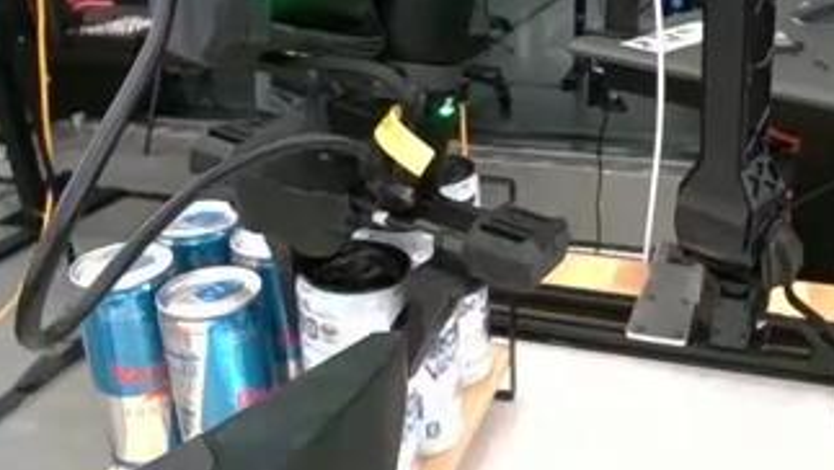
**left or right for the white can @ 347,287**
Left

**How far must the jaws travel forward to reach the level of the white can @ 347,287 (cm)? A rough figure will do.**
26 centimetres

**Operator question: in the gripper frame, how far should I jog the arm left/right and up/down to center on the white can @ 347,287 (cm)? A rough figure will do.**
Left by 10 centimetres, down by 11 centimetres

